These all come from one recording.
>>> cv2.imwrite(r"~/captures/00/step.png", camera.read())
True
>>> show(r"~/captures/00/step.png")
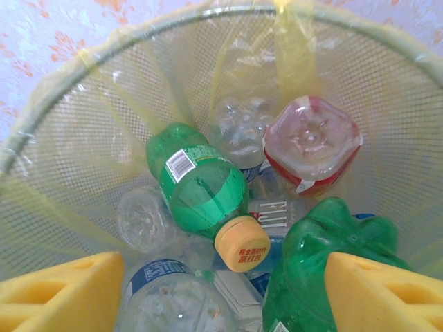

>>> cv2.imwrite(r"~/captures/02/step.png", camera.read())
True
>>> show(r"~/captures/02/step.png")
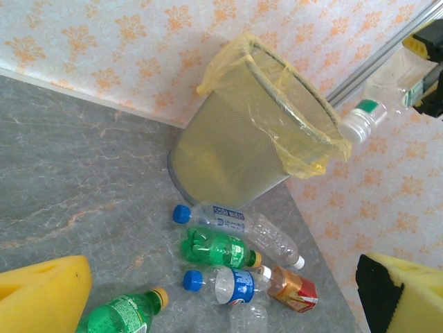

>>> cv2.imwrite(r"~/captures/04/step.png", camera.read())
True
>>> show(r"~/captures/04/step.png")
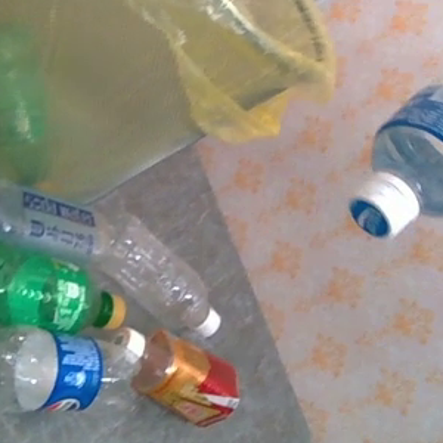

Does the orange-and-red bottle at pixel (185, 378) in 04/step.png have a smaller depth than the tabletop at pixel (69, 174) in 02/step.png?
no
